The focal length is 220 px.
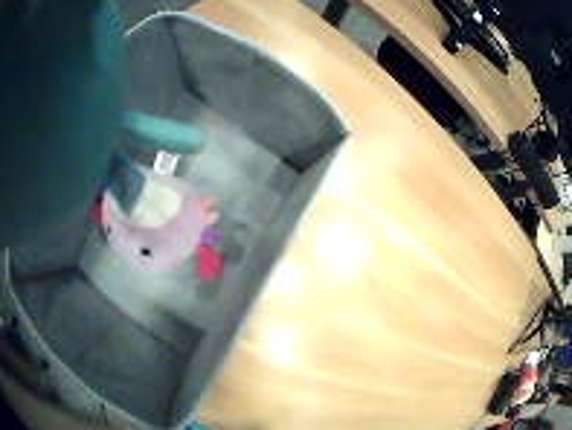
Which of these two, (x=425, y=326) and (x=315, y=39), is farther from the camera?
(x=425, y=326)

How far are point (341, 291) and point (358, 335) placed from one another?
0.293 feet

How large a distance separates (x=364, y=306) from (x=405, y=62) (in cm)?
85.0

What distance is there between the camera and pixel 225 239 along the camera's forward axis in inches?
11.64

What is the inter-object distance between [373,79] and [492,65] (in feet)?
1.55

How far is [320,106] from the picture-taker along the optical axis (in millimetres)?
170

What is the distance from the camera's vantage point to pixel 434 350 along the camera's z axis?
0.36m

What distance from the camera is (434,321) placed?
36.1 centimetres

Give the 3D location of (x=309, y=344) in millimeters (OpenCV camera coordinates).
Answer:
(28, 204, 323)

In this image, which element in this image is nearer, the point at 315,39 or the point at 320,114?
the point at 320,114

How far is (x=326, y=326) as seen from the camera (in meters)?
0.33

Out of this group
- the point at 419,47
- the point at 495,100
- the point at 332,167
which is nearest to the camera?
the point at 332,167

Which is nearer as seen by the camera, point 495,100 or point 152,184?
point 152,184

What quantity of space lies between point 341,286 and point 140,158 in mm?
334

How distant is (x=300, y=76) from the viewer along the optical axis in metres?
0.16

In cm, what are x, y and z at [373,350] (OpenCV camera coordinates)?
(13.9, 24.6, 33.9)

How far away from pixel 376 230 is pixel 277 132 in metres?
0.23

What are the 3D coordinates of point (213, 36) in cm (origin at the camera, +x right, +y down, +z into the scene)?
(-7.5, -15.4, 15.3)

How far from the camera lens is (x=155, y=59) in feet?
0.59

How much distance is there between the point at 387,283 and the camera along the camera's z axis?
34.5 centimetres

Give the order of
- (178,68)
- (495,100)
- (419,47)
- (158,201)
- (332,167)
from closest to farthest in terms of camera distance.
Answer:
(332,167)
(158,201)
(178,68)
(419,47)
(495,100)

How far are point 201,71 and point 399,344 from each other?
52.9 centimetres

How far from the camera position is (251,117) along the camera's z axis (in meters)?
0.25
